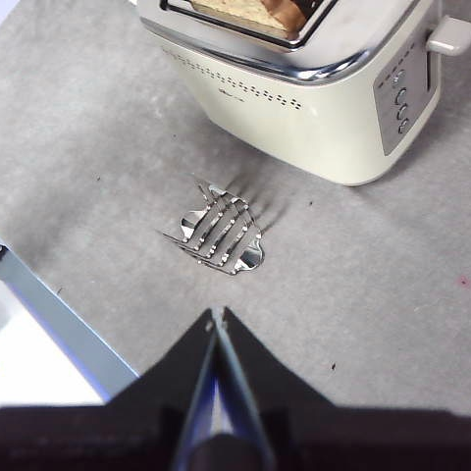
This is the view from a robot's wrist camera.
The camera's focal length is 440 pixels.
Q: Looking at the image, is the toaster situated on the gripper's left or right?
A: Right.
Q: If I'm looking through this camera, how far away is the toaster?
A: Approximately 12.3 in.
